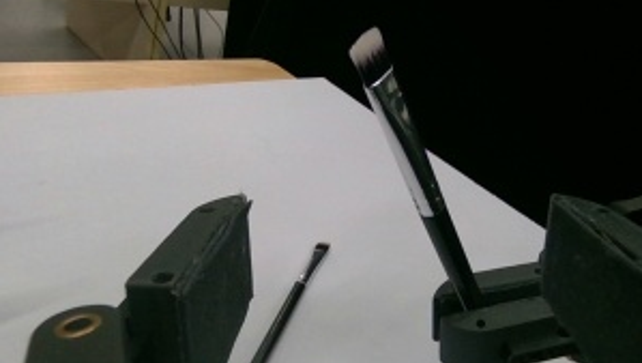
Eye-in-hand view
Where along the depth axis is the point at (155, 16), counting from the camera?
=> ~160.3 cm
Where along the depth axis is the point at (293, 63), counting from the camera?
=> ~165.4 cm
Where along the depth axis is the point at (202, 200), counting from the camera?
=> ~33.8 cm
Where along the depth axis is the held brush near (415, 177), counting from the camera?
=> ~11.3 cm
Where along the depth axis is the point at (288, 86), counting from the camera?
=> ~56.4 cm
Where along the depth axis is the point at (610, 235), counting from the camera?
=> ~8.0 cm
